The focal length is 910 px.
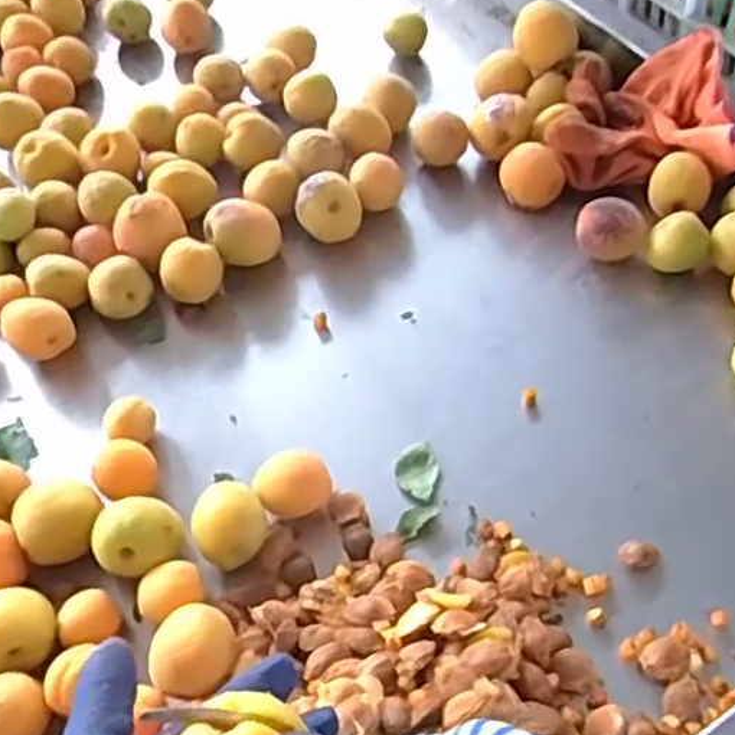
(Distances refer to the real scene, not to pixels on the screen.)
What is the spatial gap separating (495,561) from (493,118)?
34.9cm

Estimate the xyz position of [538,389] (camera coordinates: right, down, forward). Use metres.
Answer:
(0.110, 0.015, 0.584)

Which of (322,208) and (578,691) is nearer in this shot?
(578,691)

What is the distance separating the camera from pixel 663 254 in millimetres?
620

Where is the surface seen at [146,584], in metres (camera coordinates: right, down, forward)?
(-0.117, 0.116, 0.486)

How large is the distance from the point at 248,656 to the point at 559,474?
215 mm

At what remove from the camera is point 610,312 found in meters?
0.622

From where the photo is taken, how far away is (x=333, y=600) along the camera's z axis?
1.576ft

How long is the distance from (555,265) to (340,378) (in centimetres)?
18.1

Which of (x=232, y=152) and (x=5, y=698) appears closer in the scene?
(x=5, y=698)

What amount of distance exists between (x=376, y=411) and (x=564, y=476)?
4.90 inches

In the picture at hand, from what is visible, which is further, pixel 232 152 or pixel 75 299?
pixel 232 152

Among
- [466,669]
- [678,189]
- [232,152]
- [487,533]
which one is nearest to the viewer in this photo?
[466,669]

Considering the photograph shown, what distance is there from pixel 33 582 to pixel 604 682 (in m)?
0.312

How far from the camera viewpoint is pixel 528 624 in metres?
0.460

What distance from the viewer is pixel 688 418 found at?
562mm

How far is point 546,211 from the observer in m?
0.699

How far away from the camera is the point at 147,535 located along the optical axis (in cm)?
49.5

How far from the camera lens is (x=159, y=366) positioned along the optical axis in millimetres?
618

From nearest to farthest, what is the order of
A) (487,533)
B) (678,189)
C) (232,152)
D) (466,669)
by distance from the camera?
(466,669) → (487,533) → (678,189) → (232,152)

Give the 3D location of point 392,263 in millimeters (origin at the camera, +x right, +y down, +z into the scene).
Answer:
(19, -77, 687)

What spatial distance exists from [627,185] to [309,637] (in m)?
0.420

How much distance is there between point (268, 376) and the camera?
0.610 meters
